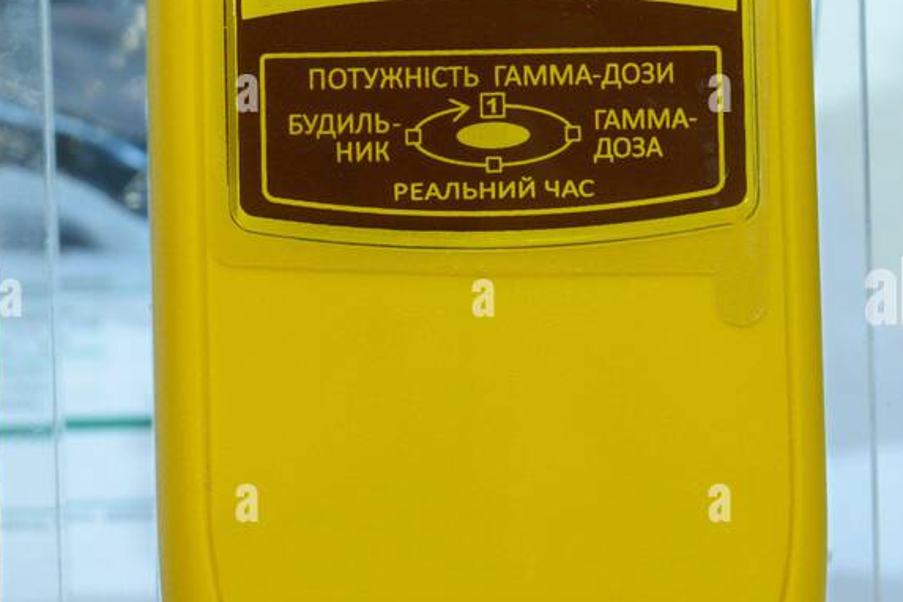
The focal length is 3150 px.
i need the depth for the yellow dosimeter device at (x=484, y=41)
Report lengths in centimeters. Roughly is fine. Number only.
25
Is it more than 60 cm from the camera to the brown label panel at (x=497, y=131)? Write 1 for yes and 0 for no.
0
Distance, the point at (x=111, y=585) to the yellow dosimeter device at (x=484, y=41) (centimeters)? Roughly is fine. Number only.
9
Estimate how far from the lens the point at (x=454, y=22) is. Report lengths in centimeters. Roughly is fine. Number only.
25
how far between the brown label panel at (x=497, y=131) and the point at (x=769, y=347)
Report lengths in centimeters. Roughly is fine. Number only.
3
what is distance of the point at (x=111, y=585) to the camera
Report lengths in centimeters. Roughly is fine. Number only.
31
What's the straight distance from the point at (x=739, y=453) over to the point at (x=454, y=22) (centimeters)? Roughly is fine. Number only.
4
